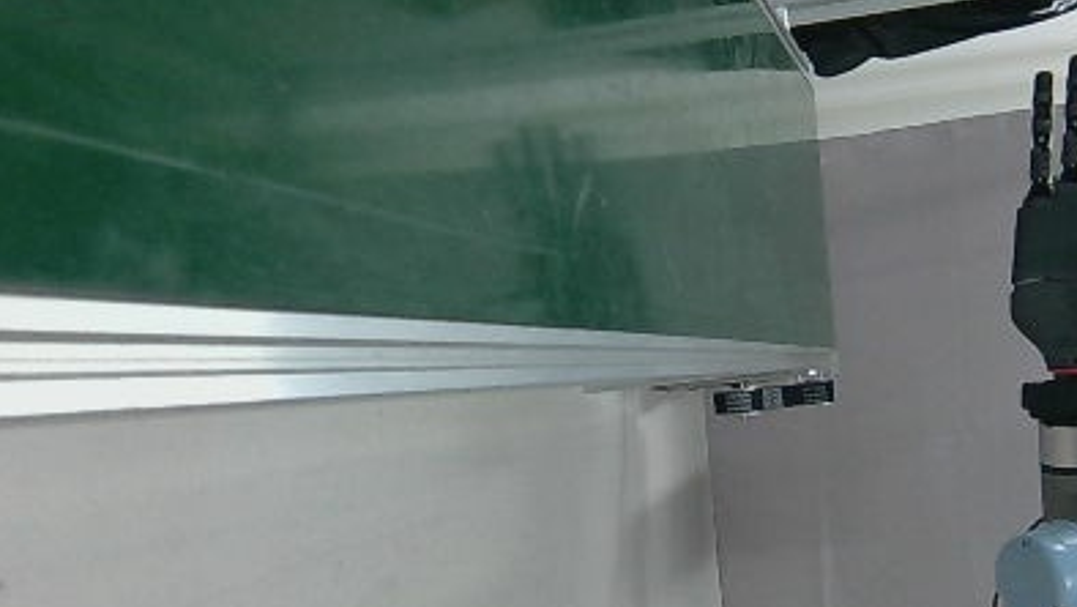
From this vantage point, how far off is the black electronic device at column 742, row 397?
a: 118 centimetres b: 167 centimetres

a

